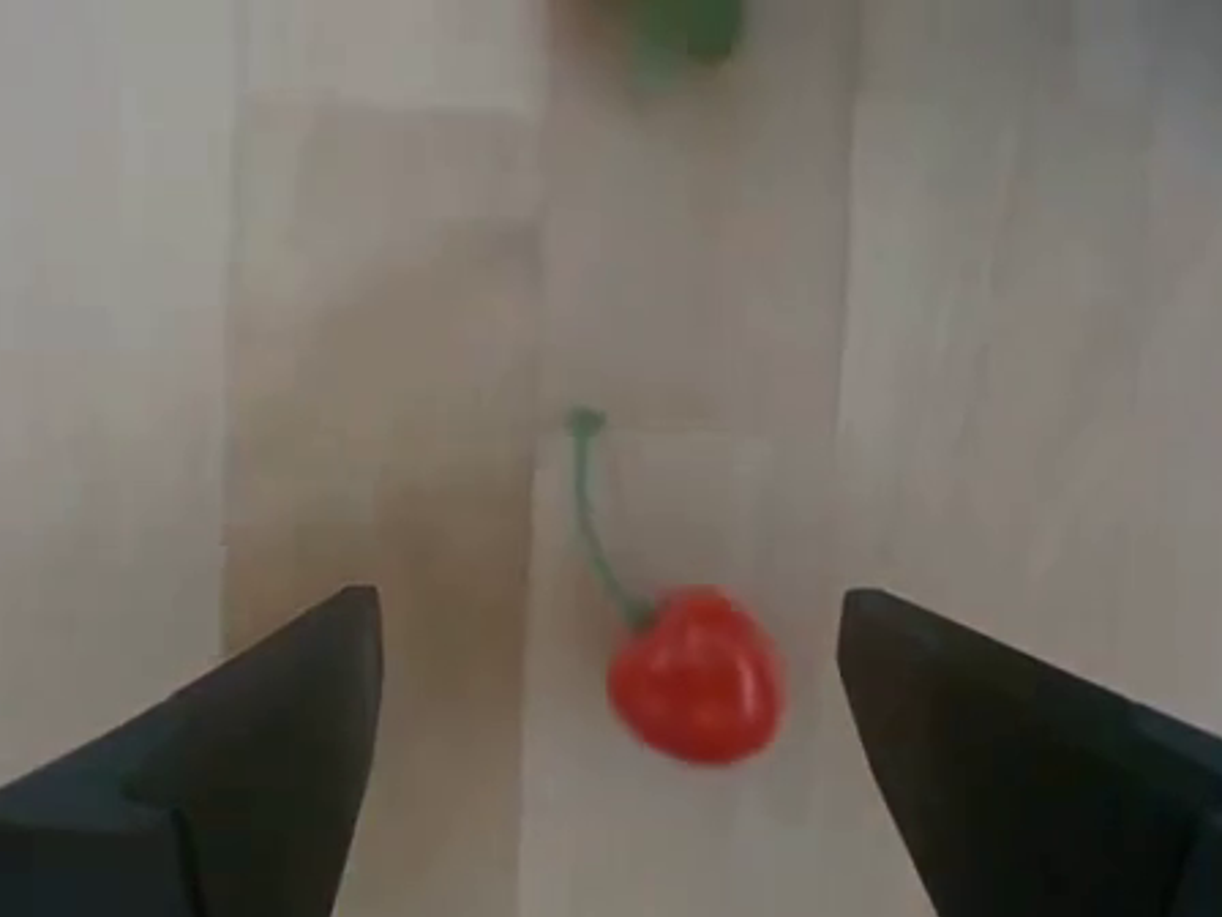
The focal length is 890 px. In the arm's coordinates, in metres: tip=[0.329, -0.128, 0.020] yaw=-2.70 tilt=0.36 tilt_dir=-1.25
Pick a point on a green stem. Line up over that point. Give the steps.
Green stem: at (587, 421)
Where the gripper would land: (568, 603)
Error right in the image ≈ 0.004 m
Error up in the image ≈ 0.029 m
Image right, in the arm's axes = (cos(yaw), sin(yaw)) = (cos(-2.70), sin(-2.70)) = (-0.904, -0.427)
Image up, in the arm's axes = (-sin(yaw), cos(yaw)) = (0.427, -0.904)
Move = error right × image right + error up × image up = 0.004 × (-0.904, -0.427) + 0.029 × (0.427, -0.904) = (0.009, -0.028) m
Goal = tip + move = (0.329, -0.128) + (0.009, -0.028) = (0.338, -0.156) m
Distance to move = √(0.009² + (-0.028)²) = 0.029 m
Already lined up (within 0.02 m)? 0.029 ≥ 0.02, so no
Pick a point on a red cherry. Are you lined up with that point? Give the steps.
Red cherry: at (696, 686)
Where the gripper would land: (568, 603)
Error right in the image ≈ 0.017 m
Error up in the image ≈ -0.009 m
Image right, in the arm's axes = (cos(yaw), sin(yaw)) = (cos(-2.70), sin(-2.70)) = (-0.904, -0.427)
Image up, in the arm's axes = (-sin(yaw), cos(yaw)) = (0.427, -0.904)
Move = error right × image right + error up × image up = 0.017 × (-0.904, -0.427) + (-0.009) × (0.427, -0.904) = (-0.019, 0.001) m
Goal = tip + move = (0.329, -0.128) + (-0.019, 0.001) = (0.310, -0.127) m
Distance to move = √((-0.019)² + 0.001²) = 0.019 m
Lined up (within 0.02 m)? 0.019 < 0.02, so yes
